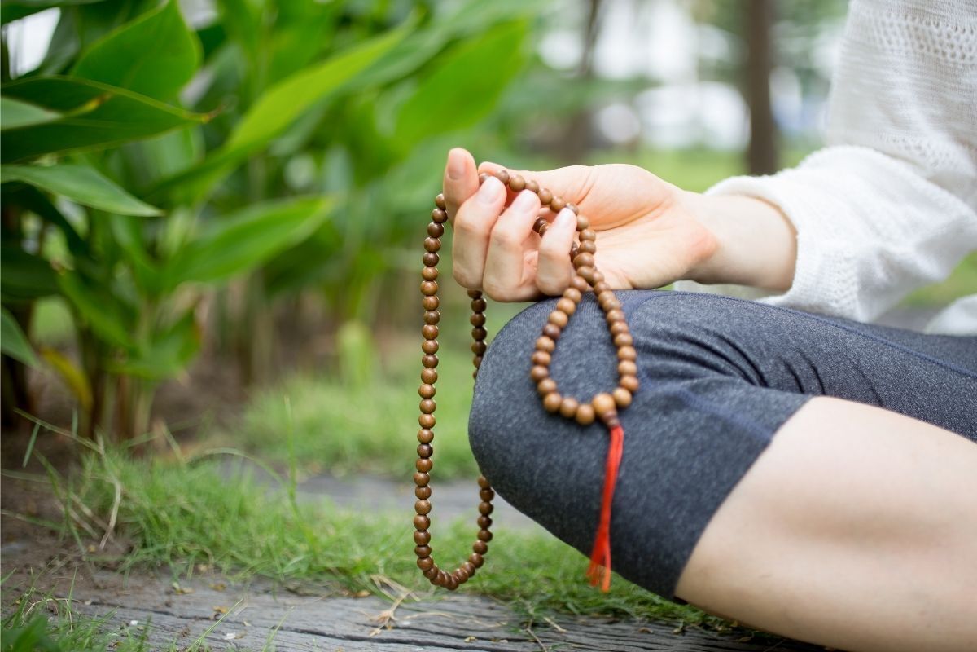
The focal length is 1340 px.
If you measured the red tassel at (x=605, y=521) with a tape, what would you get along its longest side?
7.1 centimetres.
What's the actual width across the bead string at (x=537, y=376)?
9.7 centimetres.
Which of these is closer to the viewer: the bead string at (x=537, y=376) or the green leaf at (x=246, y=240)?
The bead string.
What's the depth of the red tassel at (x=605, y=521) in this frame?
57.2 centimetres.
